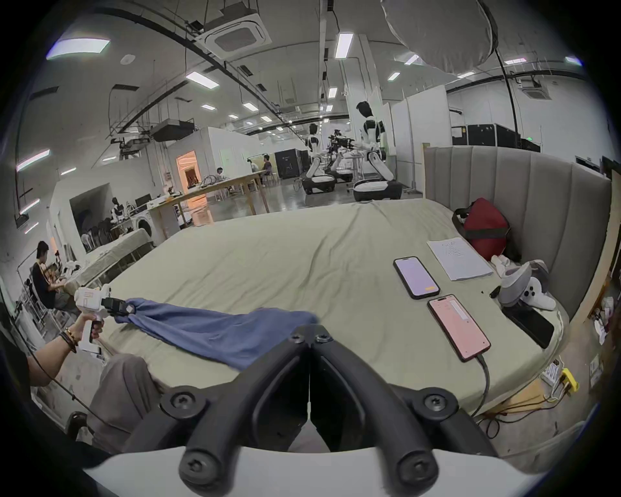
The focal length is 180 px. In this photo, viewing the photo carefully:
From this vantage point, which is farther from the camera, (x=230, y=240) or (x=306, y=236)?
(x=230, y=240)

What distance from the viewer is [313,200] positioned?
351.7 centimetres

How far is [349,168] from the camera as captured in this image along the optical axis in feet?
15.643

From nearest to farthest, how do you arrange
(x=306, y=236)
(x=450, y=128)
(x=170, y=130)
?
1. (x=306, y=236)
2. (x=450, y=128)
3. (x=170, y=130)

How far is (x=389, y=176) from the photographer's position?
7.718 ft

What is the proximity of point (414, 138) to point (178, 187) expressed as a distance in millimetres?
8473

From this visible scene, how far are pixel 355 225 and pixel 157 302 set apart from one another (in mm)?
860

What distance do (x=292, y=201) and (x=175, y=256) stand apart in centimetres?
316.5

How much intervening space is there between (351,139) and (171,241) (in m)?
2.311

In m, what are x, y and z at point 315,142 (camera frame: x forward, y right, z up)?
(3.393, 0.107, 2.187)

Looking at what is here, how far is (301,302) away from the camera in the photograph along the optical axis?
1.399 feet

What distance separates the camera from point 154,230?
2.161m

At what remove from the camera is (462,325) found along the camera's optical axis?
25.9cm

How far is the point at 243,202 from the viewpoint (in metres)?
5.118

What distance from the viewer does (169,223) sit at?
241.8 cm

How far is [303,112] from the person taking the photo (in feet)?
23.293

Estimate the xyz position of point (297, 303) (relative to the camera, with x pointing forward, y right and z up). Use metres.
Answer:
(0.424, -0.032, -0.131)

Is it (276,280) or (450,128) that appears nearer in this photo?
(276,280)

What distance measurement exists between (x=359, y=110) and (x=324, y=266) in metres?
2.594

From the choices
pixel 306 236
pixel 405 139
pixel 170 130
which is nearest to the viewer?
pixel 306 236

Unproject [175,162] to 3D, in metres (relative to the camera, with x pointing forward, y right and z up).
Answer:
(5.871, -5.765, 3.671)

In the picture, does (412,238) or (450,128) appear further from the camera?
(450,128)

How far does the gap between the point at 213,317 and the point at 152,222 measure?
2810mm
